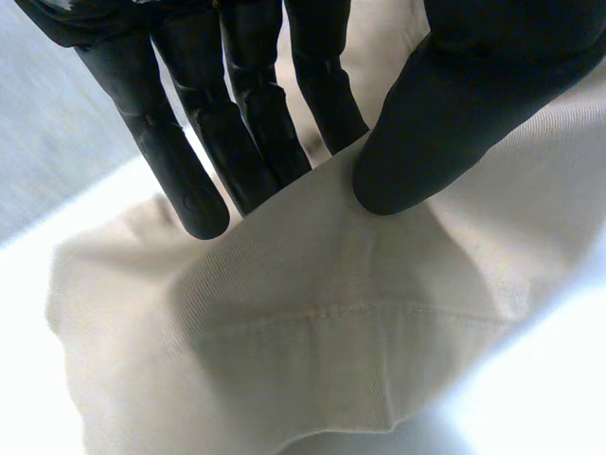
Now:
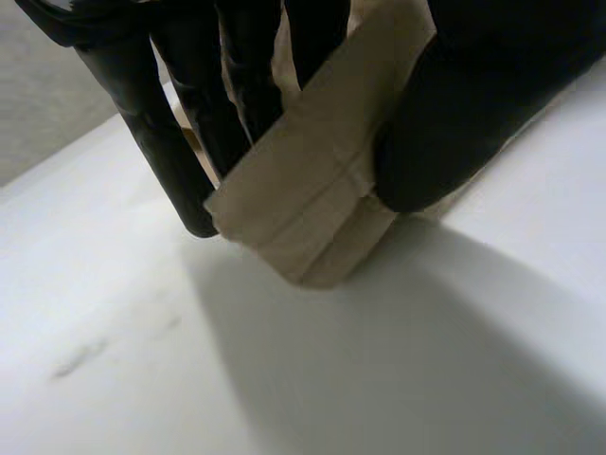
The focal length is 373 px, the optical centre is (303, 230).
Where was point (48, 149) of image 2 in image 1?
[10, 235]
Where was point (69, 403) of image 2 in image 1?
out of view
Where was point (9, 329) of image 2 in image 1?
out of view
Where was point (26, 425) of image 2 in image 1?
out of view
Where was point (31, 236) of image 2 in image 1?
out of view
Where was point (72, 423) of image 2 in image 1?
out of view
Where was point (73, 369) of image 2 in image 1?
out of view
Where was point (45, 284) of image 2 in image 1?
out of view
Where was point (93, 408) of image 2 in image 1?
out of view
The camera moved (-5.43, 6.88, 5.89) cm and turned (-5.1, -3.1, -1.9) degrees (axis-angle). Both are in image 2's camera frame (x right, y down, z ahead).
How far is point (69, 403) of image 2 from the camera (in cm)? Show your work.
In image 1: out of view, so can't triangulate
Estimated depth ≈ 14.9 cm
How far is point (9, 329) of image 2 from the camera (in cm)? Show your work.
In image 1: out of view, so can't triangulate
Estimated depth ≈ 21.6 cm
